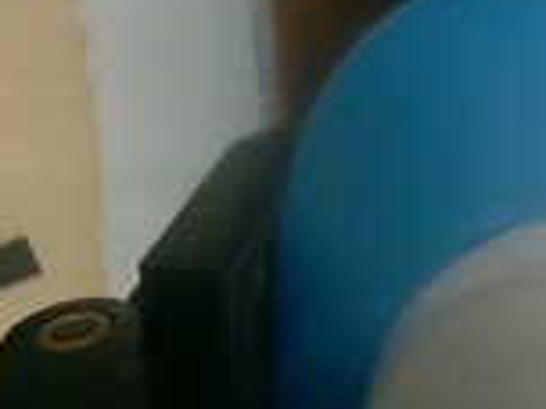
Could you estimate how far the blue bottle at [529, 166] is from the camera? Use centimeters. Looks like 7.0 cm.
How far away does pixel [317, 385] sit from the point where this was shot? Use centimeters. Approximately 8.0 cm.
Compute the depth of pixel [84, 313] in camera coordinates. Use centimeters. The depth is 7.9 cm.
